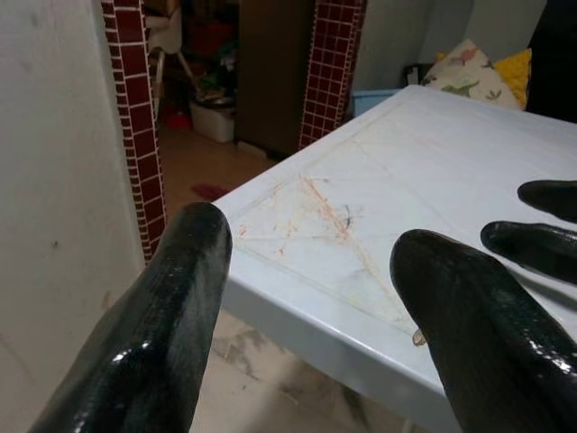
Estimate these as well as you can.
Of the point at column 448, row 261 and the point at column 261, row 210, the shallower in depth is the point at column 448, row 261.
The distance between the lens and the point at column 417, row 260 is 3.7 in.
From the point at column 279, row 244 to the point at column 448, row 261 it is 8.9 in.
